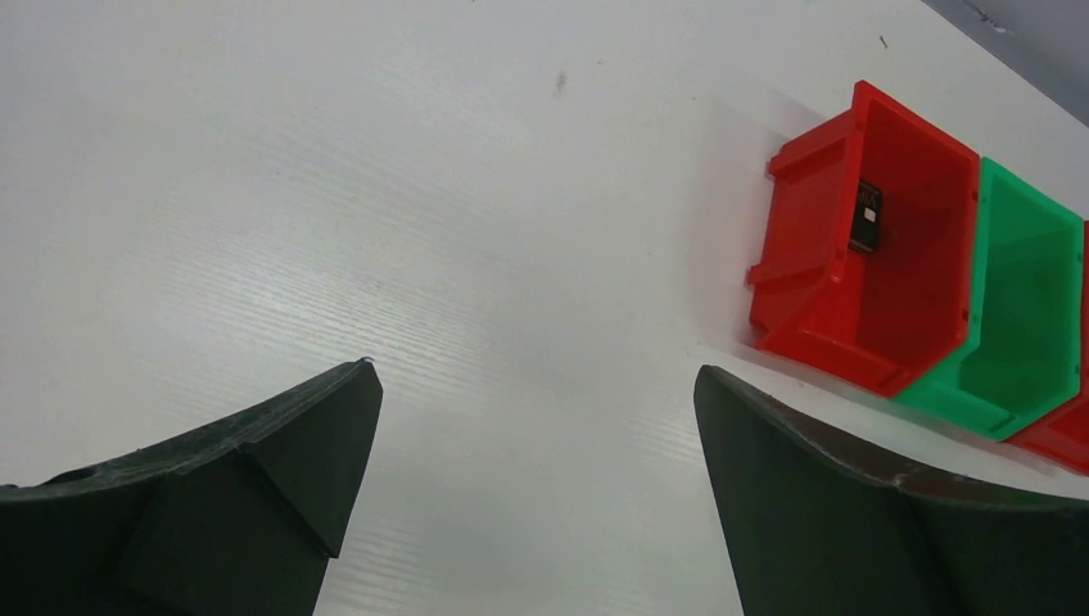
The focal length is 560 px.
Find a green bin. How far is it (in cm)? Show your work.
Location: (1028, 320)
Edges: (972, 431), (1056, 202)
Span in the image = √((1056 − 972)² + (431 − 202)²) = 244 px
Real span ≈ 18.4 cm
Distance from the camera = focal length × real span ÷ span in the image = 560 × 18.4 ÷ 244 = 42.2 cm
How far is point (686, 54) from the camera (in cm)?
40.0
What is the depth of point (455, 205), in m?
0.322
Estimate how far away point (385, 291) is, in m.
0.302
